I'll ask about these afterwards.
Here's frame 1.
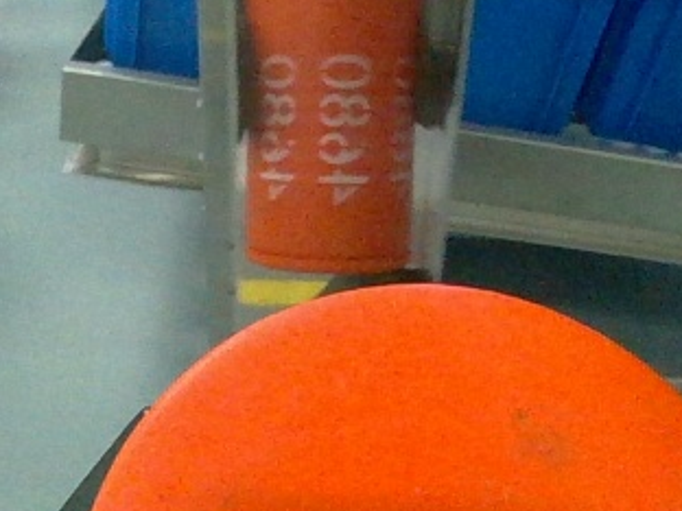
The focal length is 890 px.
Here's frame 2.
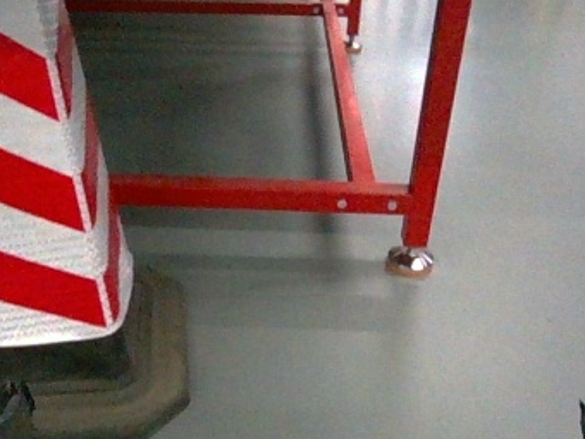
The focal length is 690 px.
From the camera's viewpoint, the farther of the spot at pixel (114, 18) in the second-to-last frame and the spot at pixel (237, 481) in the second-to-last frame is the spot at pixel (114, 18) in the second-to-last frame.
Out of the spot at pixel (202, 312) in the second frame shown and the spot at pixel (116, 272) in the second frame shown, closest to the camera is the spot at pixel (116, 272) in the second frame shown.
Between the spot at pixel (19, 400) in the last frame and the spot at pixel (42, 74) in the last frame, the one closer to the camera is the spot at pixel (19, 400) in the last frame.
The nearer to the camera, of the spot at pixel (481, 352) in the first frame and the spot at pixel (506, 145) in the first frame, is the spot at pixel (481, 352) in the first frame.
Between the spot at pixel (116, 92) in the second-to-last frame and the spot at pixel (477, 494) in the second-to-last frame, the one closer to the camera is the spot at pixel (477, 494) in the second-to-last frame.
